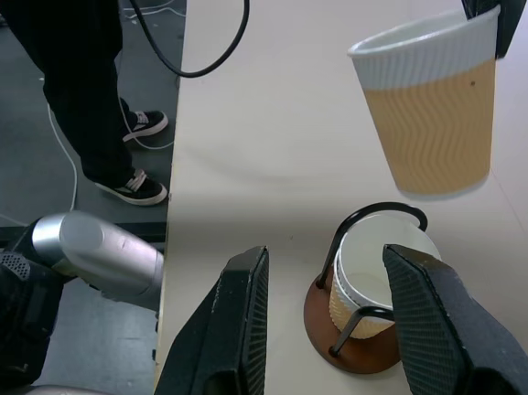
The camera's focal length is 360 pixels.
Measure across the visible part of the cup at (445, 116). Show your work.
Physical size ≈ 9.9 cm
Edges: (421, 20), (465, 190)
Size in pixels = √((465 − 421)² + (190 − 20)²) = 176 px
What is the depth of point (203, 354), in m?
0.061
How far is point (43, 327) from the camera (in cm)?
36.5
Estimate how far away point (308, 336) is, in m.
0.325
